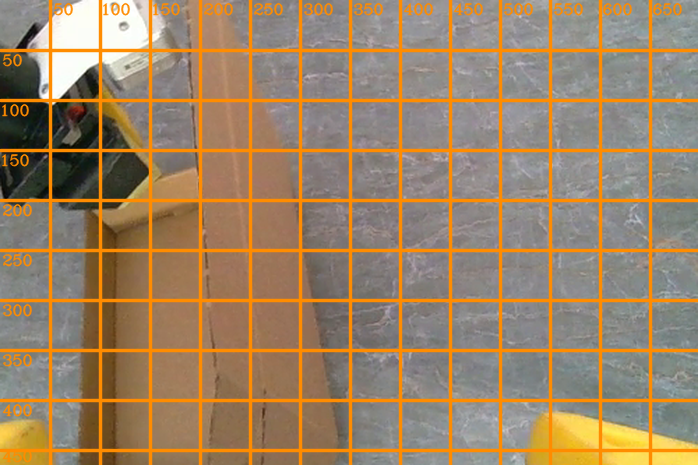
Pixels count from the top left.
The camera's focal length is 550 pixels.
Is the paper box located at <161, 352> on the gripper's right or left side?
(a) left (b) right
(a)
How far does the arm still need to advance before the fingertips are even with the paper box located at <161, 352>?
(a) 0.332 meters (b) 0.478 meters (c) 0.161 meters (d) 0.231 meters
(d)
